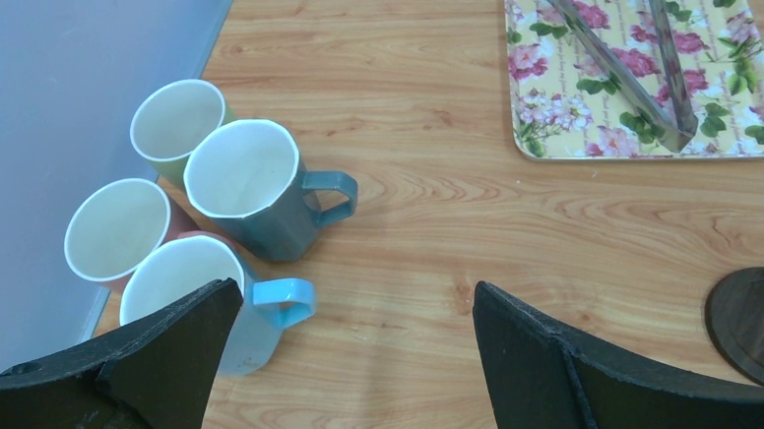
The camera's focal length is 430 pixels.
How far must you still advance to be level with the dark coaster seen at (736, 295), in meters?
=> Roughly 0.081 meters.
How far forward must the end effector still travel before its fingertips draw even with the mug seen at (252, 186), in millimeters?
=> Roughly 175 millimeters.
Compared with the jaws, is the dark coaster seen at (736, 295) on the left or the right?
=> Right.
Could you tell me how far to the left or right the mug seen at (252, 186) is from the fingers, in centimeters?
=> Left by 8.3 centimeters.
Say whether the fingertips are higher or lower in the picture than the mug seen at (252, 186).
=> Lower.
